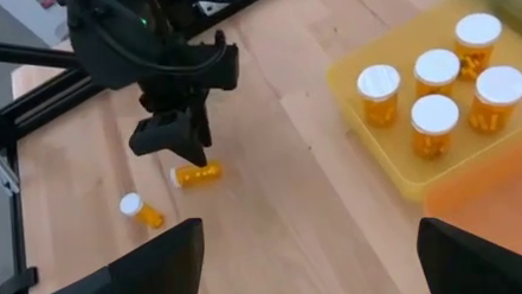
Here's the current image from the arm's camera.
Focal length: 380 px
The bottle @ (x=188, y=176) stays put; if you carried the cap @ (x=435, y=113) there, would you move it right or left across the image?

Left.

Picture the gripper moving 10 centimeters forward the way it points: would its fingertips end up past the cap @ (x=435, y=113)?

No.

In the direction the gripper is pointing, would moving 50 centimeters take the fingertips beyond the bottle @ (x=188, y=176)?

Yes.

